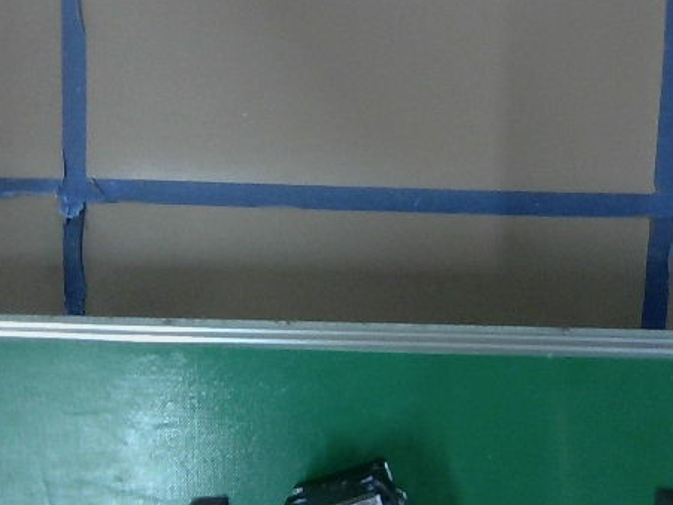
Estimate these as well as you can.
Is point (35, 23) nearer than 40 cm to the camera or not? -> Yes.
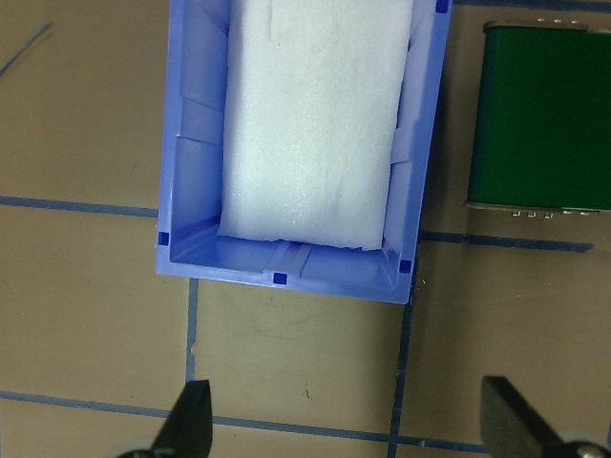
Is point (66, 31) nearer than 31 cm to the camera or not? -> No.
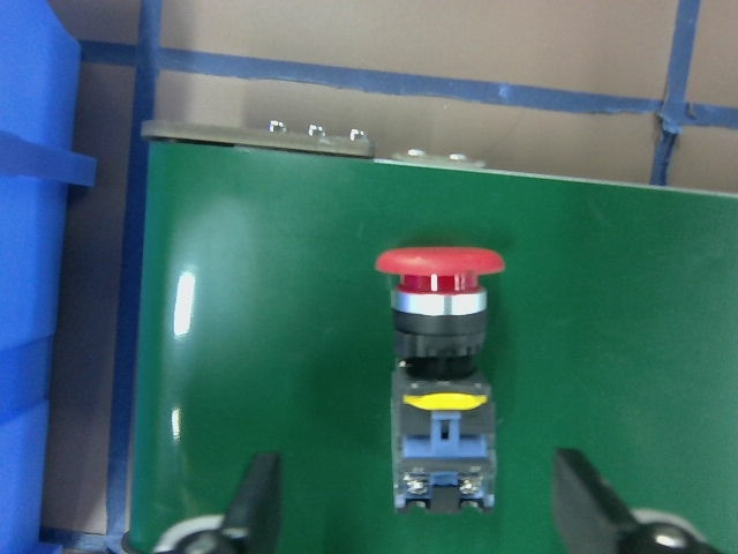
Is point (517, 29) nearer than 16 cm to the camera or not? -> No.
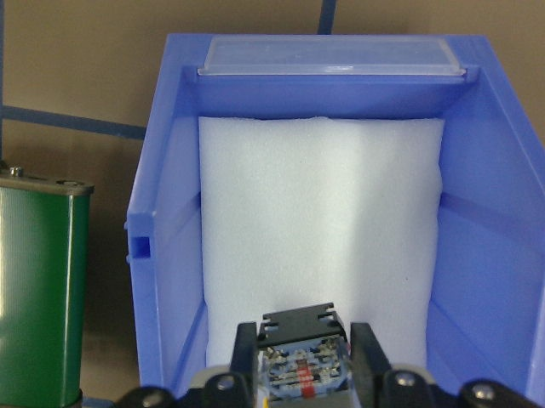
Is point (532, 222) nearer than 8 cm to the camera or not? -> No.
